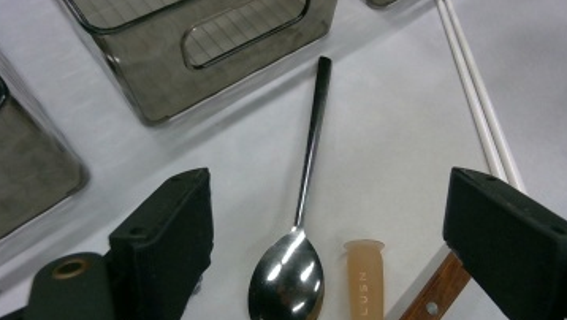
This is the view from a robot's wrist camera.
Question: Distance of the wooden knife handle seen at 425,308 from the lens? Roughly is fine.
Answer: 168 millimetres.

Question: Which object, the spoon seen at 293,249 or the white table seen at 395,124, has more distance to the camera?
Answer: The white table.

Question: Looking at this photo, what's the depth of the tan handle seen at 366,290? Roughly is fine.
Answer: 162 millimetres.

